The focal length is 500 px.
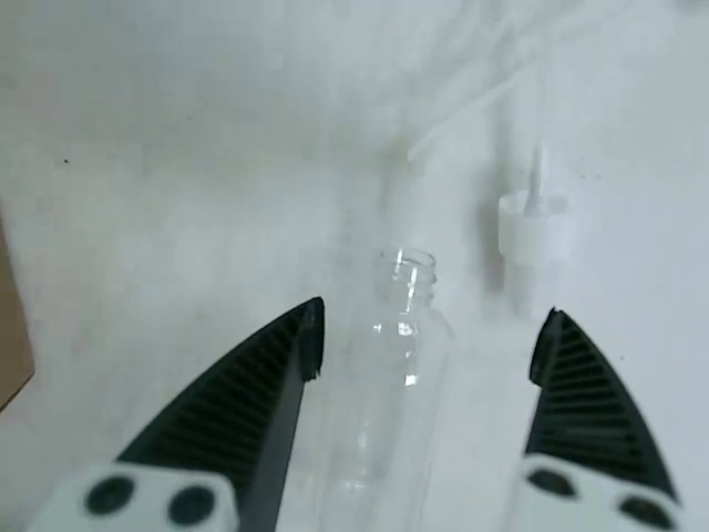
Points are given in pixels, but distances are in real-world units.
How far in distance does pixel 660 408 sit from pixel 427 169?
0.448ft

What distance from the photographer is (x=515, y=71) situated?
0.162 meters

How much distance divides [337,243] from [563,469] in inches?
4.55

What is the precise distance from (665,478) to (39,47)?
0.196 m

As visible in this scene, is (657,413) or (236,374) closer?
(236,374)

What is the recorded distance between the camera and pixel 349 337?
0.617 feet

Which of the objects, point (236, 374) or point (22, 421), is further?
point (22, 421)

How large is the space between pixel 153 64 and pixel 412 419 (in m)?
0.156

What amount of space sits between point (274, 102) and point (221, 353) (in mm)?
93

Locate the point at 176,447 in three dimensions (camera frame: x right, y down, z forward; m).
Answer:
(-0.032, 0.031, 0.086)

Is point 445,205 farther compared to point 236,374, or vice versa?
point 445,205

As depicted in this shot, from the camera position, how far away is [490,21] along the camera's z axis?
0.158m

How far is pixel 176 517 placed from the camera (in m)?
0.071

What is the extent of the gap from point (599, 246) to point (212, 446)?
5.87 inches

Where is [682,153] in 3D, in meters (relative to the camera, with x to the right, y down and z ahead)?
(0.108, -0.038, 0.170)

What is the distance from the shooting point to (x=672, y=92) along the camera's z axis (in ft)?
0.538

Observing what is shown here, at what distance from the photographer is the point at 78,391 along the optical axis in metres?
0.191

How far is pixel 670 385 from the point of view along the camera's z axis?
0.198 metres

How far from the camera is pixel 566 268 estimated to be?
0.594 feet

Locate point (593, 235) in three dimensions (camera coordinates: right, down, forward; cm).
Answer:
(8.1, -1.1, 17.8)

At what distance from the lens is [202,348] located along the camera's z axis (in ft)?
0.618
